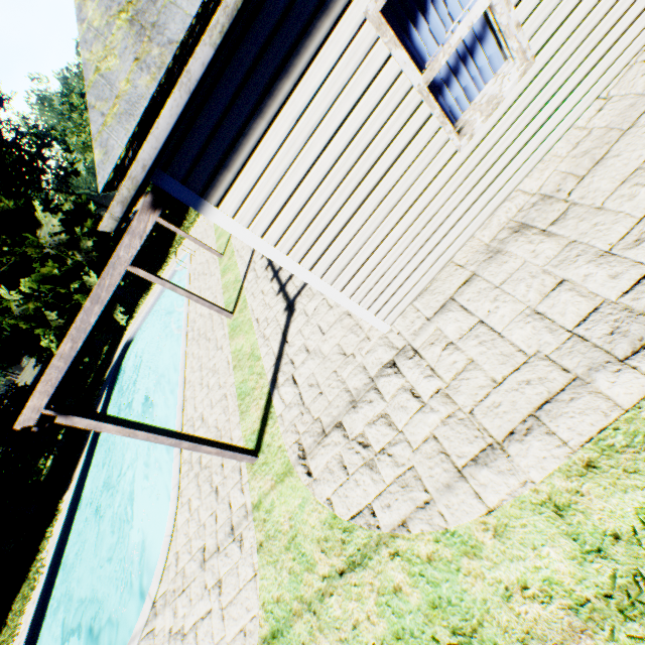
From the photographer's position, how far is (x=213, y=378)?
27.6 ft

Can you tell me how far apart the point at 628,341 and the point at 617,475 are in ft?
3.33

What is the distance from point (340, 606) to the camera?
10.9ft

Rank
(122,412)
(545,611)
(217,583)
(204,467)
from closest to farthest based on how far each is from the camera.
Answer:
(545,611) → (217,583) → (204,467) → (122,412)

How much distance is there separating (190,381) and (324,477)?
6.62 meters

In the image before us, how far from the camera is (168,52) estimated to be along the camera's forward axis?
2.21 metres

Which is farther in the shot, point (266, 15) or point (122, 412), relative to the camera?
point (122, 412)

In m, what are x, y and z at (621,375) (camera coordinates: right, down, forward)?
(2.29, 0.41, 2.47)

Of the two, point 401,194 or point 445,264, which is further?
point 445,264

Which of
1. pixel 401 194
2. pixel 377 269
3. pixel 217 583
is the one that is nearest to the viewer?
pixel 401 194

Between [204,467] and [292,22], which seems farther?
[204,467]

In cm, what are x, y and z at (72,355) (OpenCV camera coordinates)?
(-280, 37, 361)

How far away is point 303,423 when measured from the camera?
195 inches

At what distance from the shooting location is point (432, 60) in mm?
3223

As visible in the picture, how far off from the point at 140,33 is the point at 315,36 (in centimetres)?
130

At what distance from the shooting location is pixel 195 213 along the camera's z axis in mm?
25281

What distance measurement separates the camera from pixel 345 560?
3.50m

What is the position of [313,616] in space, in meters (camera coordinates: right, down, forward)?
(-0.09, 3.18, 3.49)

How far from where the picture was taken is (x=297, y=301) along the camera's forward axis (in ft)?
22.3

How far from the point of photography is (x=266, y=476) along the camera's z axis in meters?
5.10

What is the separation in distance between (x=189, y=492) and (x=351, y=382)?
15.3 ft

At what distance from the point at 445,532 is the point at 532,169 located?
13.4ft

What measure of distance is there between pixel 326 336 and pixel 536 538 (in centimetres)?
373
